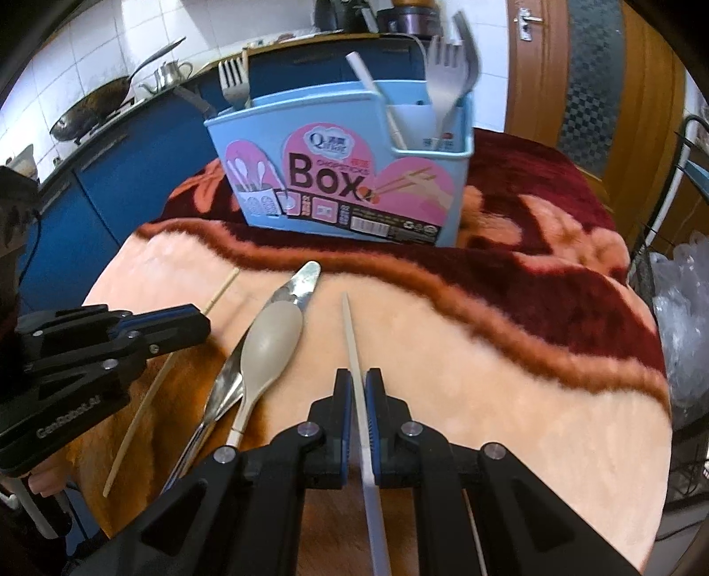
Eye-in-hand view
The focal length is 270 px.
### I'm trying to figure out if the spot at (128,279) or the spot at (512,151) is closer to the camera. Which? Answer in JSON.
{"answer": "spot at (128,279)"}

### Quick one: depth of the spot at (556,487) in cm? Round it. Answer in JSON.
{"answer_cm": 8}

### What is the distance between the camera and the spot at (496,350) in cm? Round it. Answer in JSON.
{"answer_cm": 13}

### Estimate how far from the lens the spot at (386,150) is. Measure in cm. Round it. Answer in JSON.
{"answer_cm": 13}

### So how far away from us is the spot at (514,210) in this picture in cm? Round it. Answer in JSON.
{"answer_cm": 20}

